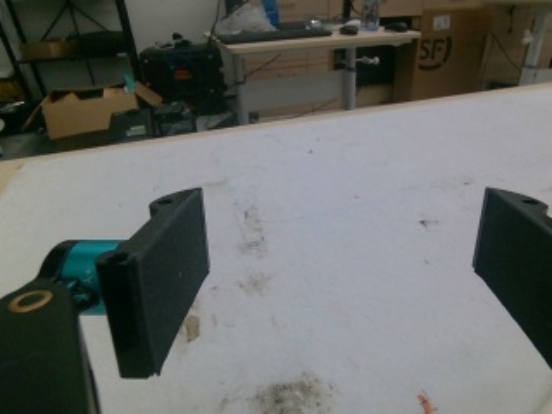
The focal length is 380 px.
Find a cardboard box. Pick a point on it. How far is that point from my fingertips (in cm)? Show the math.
Where the fingertips would meet: at (341, 231), depth ~ 11.4 cm
Cardboard box: at (439, 62), depth ~ 242.3 cm
Forward = object depth - fingertip depth = 242.3 - 11.4 = 230.9 cm
Right of the fingertips ~ 83.3 cm
Down from the fingertips ~ -94.3 cm
Total distance = sqrt(forward**2 + right**2 + down**2) = sqrt(230.9**2 + 83.3**2 + (-94.3)**2) = 263.0 cm
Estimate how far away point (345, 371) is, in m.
0.165
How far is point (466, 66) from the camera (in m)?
2.496
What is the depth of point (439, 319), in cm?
18.8
